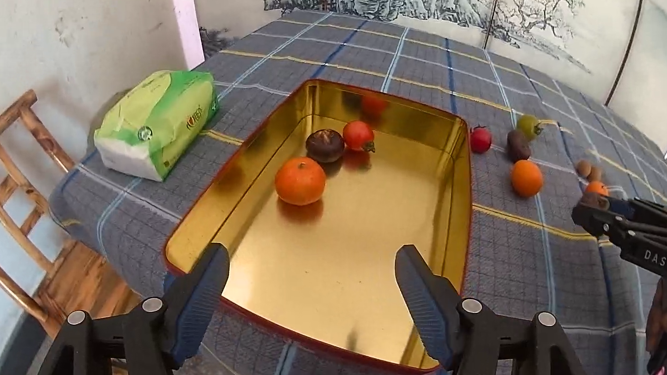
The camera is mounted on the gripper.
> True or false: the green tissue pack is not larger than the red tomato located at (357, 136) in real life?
false
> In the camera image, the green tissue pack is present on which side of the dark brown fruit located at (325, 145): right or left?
left
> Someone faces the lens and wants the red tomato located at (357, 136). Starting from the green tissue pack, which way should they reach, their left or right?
left
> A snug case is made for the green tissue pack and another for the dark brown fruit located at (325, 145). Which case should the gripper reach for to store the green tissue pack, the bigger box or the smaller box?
the bigger box
